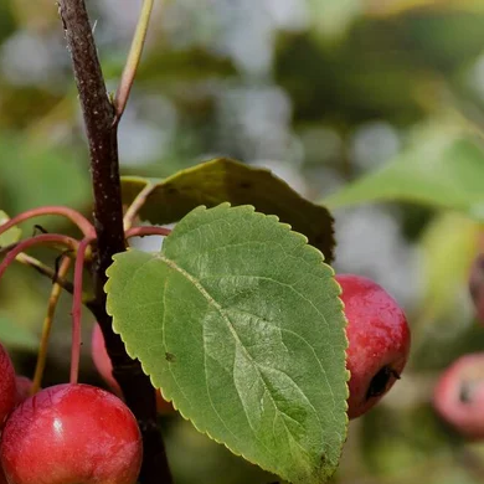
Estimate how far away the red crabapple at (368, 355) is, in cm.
38.1
